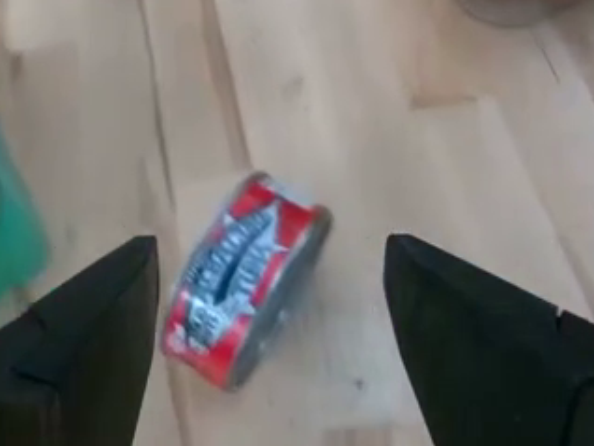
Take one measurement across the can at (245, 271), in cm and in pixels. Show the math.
Physical size ≈ 7.4 cm
Opposite edges: (191, 366), (290, 192)
Apparent size = √((290 − 191)² + (366 − 192)²) = 200 px
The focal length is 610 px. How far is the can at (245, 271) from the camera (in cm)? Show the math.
Depth = focal length × physical size ÷ apparent size = 610 × 7.4 ÷ 200 = 22.6 cm
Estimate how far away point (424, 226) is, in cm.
29.1
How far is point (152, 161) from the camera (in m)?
0.328
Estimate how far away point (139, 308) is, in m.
0.088
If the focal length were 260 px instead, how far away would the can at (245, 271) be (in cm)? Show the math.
Depth = focal length × physical size ÷ apparent size = 260 × 7.4 ÷ 200 = 9.6 cm
